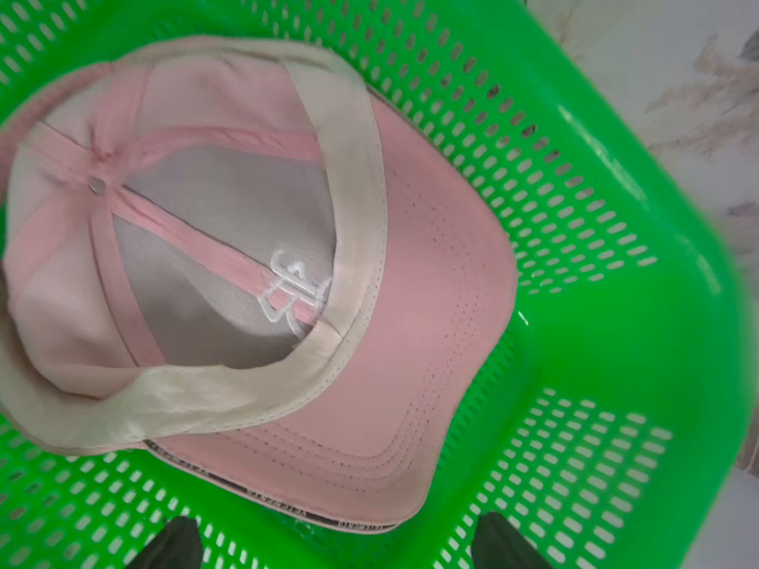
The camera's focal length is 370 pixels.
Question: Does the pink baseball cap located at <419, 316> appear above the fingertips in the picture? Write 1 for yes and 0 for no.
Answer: 1

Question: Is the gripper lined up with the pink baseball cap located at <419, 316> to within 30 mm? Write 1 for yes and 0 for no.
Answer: 0

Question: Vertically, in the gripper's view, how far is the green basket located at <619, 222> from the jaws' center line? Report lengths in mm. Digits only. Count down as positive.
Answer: -49

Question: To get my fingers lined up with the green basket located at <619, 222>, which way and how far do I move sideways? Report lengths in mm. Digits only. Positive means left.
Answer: -127

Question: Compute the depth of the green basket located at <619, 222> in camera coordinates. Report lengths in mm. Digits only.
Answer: 168

